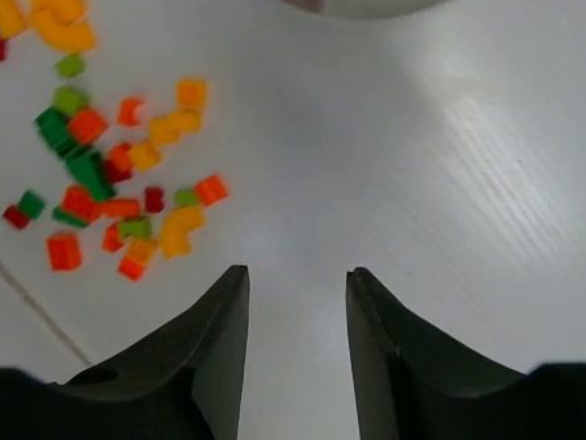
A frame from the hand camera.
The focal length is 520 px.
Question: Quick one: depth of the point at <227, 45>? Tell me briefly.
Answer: Its depth is about 30.6 centimeters.

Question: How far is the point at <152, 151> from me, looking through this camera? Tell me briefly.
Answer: The depth is 32.8 centimeters.

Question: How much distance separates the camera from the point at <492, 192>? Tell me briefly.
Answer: Estimated at 30.3 centimeters.

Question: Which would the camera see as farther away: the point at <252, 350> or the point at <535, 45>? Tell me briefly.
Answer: I'd go with the point at <252, 350>.

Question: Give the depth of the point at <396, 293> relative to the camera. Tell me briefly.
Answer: 33.3 centimeters from the camera.

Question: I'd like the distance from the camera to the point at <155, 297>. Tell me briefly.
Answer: Its depth is about 36.6 centimeters.

